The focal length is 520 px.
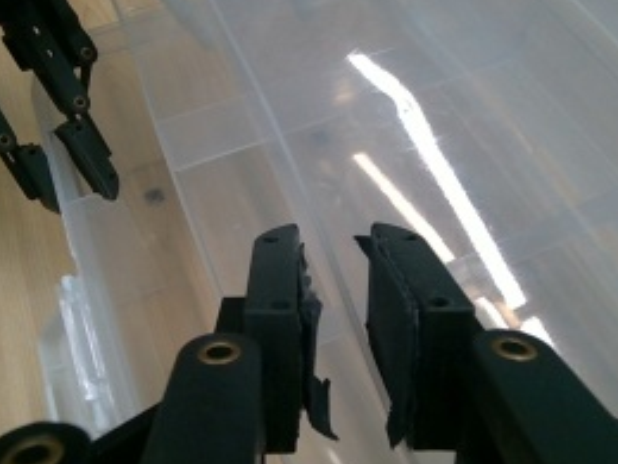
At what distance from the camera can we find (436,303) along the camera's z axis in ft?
0.254

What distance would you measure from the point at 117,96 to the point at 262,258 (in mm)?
332

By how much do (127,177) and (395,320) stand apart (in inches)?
11.59

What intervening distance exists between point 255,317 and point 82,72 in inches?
8.11

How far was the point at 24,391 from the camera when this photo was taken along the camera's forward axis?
26.9cm

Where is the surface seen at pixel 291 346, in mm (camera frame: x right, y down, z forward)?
(-3, 17, 76)

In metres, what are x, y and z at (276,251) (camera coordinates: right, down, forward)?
(-0.006, 0.003, 0.095)

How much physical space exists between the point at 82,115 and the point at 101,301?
0.295 ft

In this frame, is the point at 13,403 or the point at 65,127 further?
the point at 13,403

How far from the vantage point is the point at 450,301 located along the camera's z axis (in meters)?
0.077

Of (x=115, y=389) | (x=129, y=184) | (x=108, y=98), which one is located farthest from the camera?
(x=108, y=98)

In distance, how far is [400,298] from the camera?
81mm

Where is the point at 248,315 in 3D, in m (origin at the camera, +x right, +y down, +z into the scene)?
(-0.009, 0.012, 0.075)

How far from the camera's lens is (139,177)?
340 millimetres

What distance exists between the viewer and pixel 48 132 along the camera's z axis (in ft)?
0.753

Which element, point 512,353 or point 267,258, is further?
point 267,258

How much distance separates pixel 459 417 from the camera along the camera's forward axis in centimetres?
7.7

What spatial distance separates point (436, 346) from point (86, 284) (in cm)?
15.9

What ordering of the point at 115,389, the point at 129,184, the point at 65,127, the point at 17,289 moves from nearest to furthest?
1. the point at 115,389
2. the point at 65,127
3. the point at 17,289
4. the point at 129,184

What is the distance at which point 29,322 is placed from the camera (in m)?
0.289

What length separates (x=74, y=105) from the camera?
22.9 cm

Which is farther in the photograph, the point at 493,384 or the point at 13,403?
the point at 13,403

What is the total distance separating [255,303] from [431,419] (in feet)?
0.104
